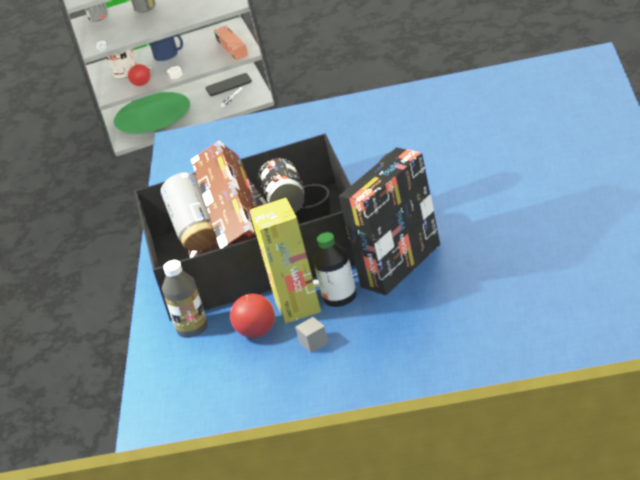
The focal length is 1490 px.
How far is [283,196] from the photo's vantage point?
9.216 feet

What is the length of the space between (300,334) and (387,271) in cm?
20.4

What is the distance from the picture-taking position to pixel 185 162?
10.680ft

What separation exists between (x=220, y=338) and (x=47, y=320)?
1.365 meters

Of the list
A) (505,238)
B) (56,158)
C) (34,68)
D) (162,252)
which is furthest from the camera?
(34,68)

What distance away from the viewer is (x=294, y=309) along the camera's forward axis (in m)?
2.687

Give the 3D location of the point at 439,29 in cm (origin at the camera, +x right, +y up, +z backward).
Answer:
(39.0, 68.7, -485.8)

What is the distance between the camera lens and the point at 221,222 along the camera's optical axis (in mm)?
2768

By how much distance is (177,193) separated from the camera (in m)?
2.812

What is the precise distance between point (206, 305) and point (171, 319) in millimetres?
70

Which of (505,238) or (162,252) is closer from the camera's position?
(505,238)

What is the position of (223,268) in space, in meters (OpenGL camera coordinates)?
(-0.178, -0.053, -2.745)

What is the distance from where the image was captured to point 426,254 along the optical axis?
2.771 m

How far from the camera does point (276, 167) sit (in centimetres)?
284.6

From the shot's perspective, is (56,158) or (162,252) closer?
(162,252)

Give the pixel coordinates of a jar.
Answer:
[188, 211]

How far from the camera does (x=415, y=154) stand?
2687 millimetres

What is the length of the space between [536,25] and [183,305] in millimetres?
2399
